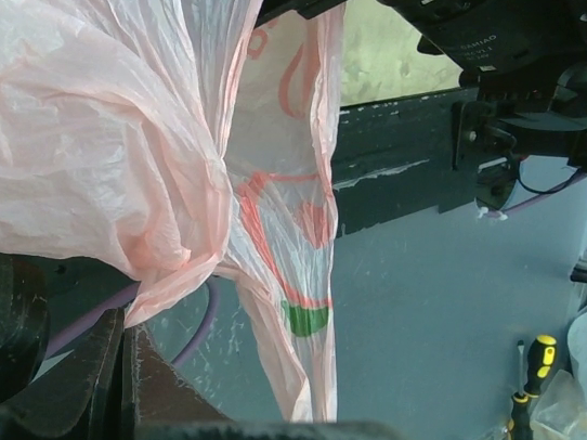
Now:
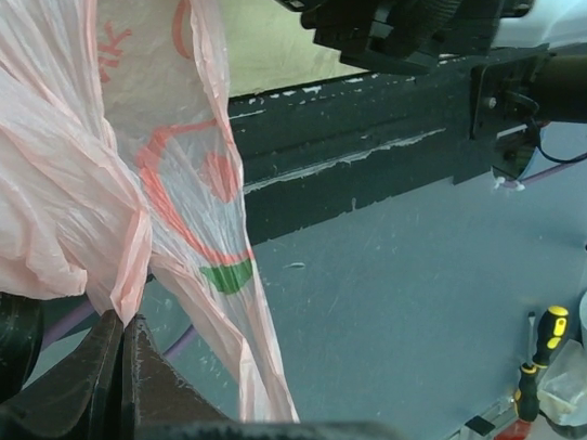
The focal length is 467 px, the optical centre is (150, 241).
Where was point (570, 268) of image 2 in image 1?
[556, 298]
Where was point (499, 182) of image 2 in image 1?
[483, 212]
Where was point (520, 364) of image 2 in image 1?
[512, 393]
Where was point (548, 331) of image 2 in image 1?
[538, 359]
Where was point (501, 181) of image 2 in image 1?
[485, 211]
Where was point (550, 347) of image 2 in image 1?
[541, 376]
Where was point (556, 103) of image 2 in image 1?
[533, 138]
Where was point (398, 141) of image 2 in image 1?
[384, 170]
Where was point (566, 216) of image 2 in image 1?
[549, 246]
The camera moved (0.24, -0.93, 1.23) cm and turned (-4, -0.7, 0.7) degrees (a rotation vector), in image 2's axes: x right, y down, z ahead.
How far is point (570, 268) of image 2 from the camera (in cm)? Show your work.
Same point in image 1: (556, 298)
Lens distortion: too large to triangulate
Estimated depth: about 67.0 cm
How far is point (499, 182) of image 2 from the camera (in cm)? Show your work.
Same point in image 1: (483, 212)
Lens distortion: small
With the camera's turn undone = (483, 212) rotated by (4, 0.7, -0.7) degrees = (494, 174)
Parallax in y = 174 - 182 = -8 px, too small to triangulate
Estimated depth: about 50.7 cm
